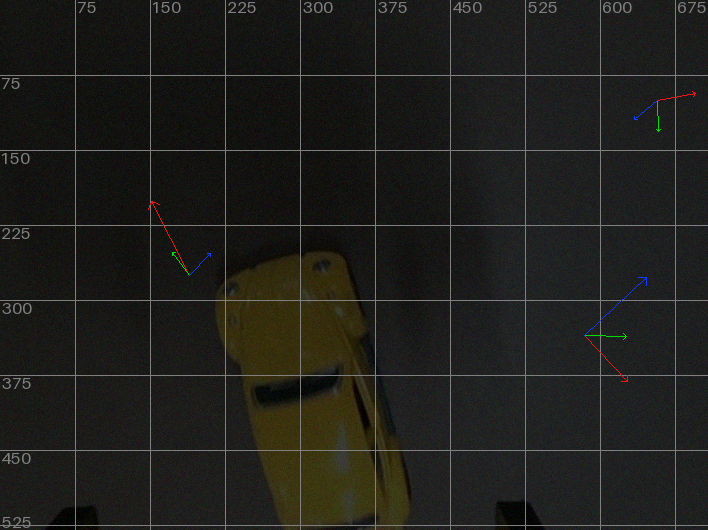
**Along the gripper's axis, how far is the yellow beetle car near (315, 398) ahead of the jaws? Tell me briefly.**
Still 3.2 centimetres.

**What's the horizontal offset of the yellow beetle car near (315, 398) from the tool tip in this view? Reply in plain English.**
0.3 centimetres right to line up with the yellow beetle car near (315, 398).

